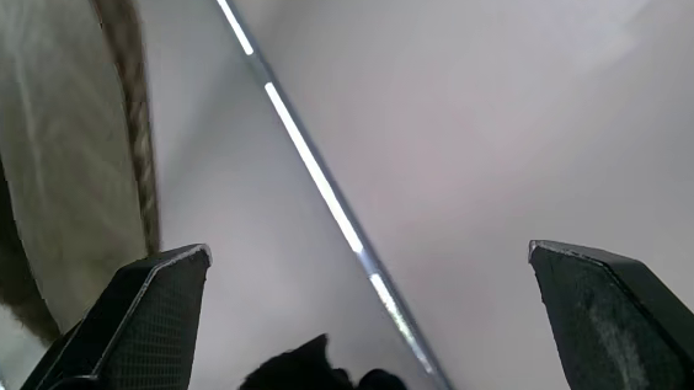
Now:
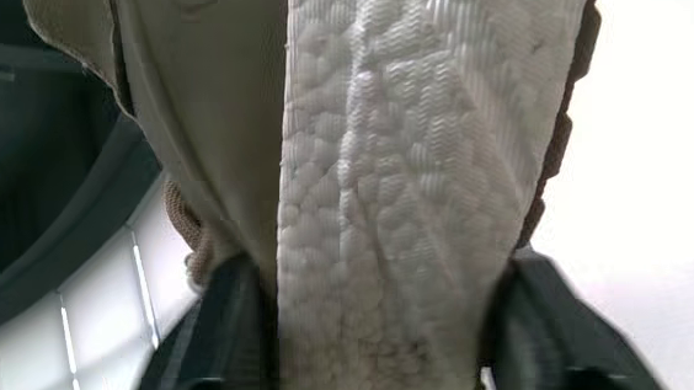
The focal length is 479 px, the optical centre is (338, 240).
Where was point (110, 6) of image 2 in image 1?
out of view
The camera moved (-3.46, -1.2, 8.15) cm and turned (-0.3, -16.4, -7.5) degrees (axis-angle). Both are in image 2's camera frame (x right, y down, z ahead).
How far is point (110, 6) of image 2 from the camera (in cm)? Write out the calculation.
In image 1: out of view, so can't triangulate
Estimated depth ≈ 9.8 cm
